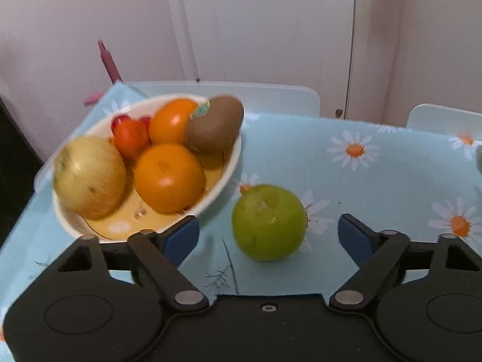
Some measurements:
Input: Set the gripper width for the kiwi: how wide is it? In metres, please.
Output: Best guess: 0.042m.
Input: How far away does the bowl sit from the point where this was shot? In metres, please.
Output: Estimated at 0.198m.
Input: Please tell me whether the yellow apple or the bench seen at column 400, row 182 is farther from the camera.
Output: the bench
